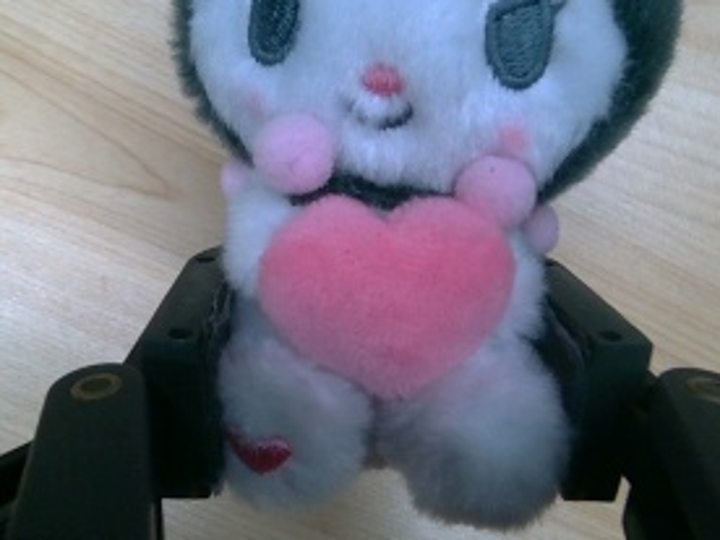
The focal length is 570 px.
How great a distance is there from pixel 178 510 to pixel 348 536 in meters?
0.046

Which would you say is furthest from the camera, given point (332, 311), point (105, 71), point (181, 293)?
point (105, 71)

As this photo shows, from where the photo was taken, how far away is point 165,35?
0.143 m

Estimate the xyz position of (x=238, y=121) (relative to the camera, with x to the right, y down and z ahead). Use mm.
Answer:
(-14, -18, 66)

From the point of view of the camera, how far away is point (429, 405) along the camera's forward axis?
6.5cm

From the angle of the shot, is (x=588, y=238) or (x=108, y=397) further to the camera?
(x=588, y=238)

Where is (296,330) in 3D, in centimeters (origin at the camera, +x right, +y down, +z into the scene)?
(-0.7, 0.7, 6.3)

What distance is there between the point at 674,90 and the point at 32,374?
0.186m

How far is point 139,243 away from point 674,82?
0.149 m

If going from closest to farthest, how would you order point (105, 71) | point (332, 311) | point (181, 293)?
point (332, 311)
point (181, 293)
point (105, 71)

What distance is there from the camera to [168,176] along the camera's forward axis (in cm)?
14.4

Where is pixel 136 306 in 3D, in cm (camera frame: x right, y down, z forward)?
(-5.9, 1.0, 14.5)

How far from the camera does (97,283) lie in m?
0.144

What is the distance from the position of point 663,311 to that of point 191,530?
0.141m

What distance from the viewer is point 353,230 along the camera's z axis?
6.1cm

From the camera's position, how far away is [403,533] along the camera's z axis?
0.155 meters

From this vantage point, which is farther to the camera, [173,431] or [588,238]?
[588,238]

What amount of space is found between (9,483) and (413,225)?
0.056 m

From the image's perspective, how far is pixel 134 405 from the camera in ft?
0.209

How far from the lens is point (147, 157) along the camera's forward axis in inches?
5.66

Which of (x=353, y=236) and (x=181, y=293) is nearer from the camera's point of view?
(x=353, y=236)

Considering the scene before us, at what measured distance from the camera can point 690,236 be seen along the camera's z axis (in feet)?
0.524

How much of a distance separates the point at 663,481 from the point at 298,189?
53mm
